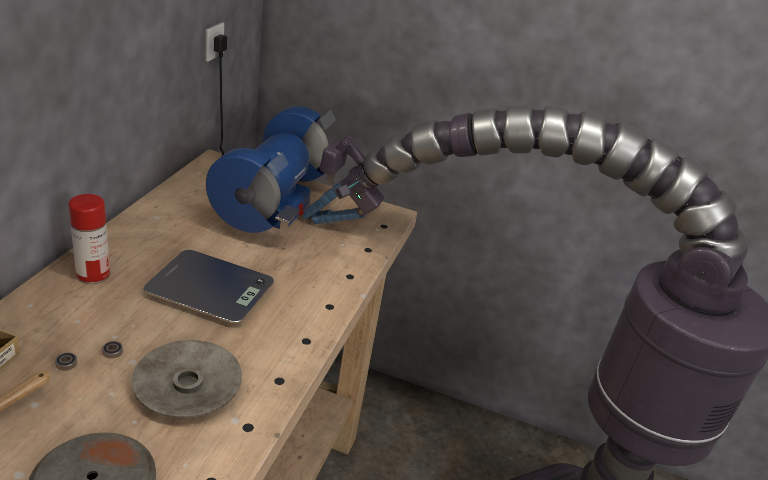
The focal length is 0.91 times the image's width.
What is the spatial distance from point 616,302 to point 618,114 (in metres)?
0.596

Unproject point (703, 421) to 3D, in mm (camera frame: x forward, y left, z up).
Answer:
(1429, -650, -369)

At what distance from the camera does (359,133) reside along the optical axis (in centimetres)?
213.4

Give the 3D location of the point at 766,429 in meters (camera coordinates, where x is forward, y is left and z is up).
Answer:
(2.185, -1.189, -0.589)

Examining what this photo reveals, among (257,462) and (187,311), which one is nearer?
(257,462)

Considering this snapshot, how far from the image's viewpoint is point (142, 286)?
1.435 metres

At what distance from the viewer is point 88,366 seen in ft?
4.050

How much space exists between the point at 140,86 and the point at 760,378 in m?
1.913

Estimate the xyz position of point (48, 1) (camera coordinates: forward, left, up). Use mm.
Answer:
(1239, 591, 420)

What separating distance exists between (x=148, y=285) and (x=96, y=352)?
19.0 centimetres

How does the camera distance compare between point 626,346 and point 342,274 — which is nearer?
point 626,346

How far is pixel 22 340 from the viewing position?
4.142ft

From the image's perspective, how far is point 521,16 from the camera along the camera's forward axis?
181.8 centimetres

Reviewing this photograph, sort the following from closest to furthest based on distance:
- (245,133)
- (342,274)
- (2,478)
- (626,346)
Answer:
1. (2,478)
2. (626,346)
3. (342,274)
4. (245,133)

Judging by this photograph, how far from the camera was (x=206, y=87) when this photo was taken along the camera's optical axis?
6.110 ft

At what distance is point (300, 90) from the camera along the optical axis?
2.127 metres

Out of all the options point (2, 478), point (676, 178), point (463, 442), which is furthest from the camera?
point (463, 442)

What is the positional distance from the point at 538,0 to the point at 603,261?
77.9 cm

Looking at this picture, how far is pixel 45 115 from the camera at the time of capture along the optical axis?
1.316 m

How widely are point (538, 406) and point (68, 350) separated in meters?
1.650

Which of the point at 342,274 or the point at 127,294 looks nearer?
the point at 127,294

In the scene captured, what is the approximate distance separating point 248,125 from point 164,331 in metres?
0.999

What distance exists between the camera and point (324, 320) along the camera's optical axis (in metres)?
1.431
